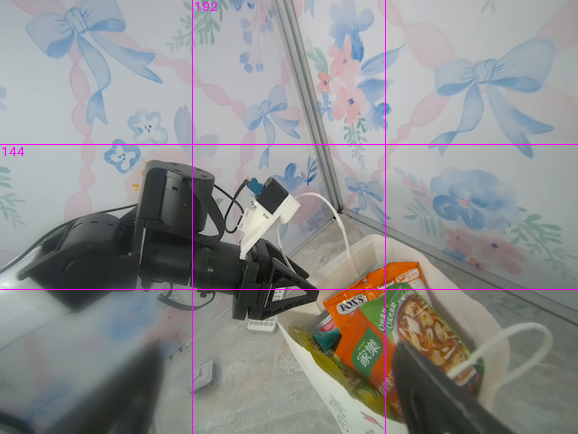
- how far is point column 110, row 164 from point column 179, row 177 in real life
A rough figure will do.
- Approximately 352 millimeters.
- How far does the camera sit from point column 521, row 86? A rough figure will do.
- Approximately 354 millimeters.
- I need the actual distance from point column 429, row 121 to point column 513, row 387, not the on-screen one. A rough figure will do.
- Approximately 434 millimeters.
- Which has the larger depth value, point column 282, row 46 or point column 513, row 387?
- Point column 282, row 46.
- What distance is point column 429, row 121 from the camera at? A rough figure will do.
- Approximately 478 millimeters.
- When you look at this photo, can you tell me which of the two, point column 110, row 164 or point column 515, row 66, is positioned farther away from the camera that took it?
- Point column 110, row 164.
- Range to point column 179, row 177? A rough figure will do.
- Approximately 239 millimeters.
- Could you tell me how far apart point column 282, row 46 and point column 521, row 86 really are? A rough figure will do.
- Approximately 491 millimeters.
